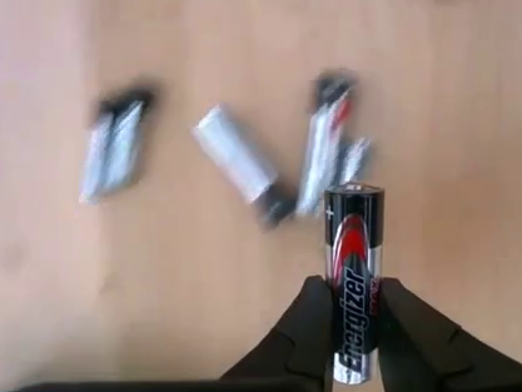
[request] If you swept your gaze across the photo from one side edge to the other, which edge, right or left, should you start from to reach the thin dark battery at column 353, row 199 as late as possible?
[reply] left
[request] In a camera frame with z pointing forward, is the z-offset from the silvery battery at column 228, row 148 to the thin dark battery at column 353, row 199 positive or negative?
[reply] negative
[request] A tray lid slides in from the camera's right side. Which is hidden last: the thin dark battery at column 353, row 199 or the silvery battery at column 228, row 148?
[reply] the silvery battery
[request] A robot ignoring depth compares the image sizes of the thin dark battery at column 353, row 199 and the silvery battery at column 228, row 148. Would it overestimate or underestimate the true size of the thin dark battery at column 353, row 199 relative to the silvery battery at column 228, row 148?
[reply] overestimate
